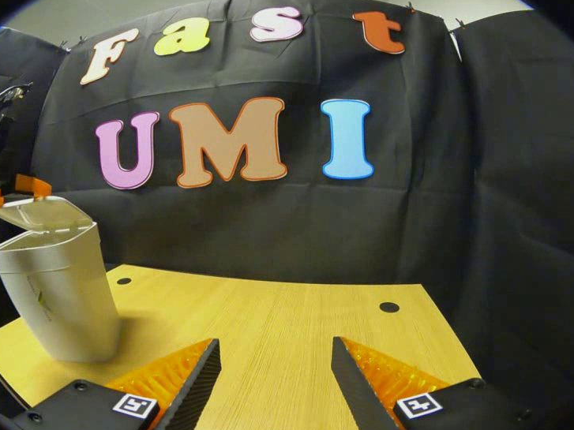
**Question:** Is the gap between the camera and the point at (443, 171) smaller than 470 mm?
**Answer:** No

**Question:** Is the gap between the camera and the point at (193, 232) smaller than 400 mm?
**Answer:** No

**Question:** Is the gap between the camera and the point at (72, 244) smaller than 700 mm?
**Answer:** Yes

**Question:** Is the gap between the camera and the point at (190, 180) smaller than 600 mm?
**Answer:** No

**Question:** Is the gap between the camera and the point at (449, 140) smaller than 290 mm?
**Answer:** No

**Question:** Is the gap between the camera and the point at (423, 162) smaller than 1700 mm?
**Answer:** Yes

